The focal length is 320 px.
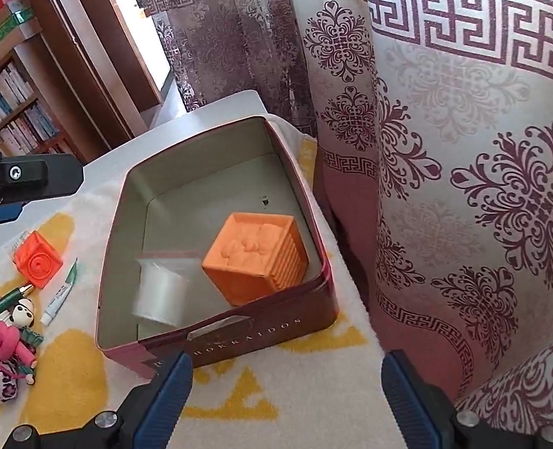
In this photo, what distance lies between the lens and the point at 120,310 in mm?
243

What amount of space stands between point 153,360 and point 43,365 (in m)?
0.20

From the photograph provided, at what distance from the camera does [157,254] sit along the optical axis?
1.045ft

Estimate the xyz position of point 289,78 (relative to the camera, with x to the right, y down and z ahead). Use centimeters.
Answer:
(2.4, -29.3, 58.4)

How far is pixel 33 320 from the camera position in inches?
12.30

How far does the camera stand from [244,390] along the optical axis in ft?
0.66

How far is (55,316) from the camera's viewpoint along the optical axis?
30.8cm

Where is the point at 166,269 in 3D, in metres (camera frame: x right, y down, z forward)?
(-0.111, 0.042, 0.301)

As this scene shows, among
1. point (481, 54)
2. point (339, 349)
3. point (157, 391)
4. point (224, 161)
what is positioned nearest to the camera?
point (157, 391)

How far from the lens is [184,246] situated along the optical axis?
0.32 m

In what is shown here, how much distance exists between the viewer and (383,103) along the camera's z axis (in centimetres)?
21.8

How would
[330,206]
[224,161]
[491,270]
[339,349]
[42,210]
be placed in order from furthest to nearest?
1. [330,206]
2. [42,210]
3. [224,161]
4. [491,270]
5. [339,349]

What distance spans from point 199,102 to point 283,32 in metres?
0.23

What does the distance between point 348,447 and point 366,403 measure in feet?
0.10

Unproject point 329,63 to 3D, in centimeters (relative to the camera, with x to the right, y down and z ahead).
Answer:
(8.3, -26.6, 46.4)

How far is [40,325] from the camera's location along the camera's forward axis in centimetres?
30.5

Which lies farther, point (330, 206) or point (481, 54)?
point (330, 206)

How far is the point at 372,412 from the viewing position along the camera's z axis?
16.7 centimetres

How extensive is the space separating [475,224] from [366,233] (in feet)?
1.65

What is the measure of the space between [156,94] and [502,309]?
2.87 meters

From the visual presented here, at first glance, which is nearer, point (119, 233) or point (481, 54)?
point (481, 54)

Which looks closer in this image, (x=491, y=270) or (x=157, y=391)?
(x=157, y=391)

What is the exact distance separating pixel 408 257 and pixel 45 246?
45.6 centimetres
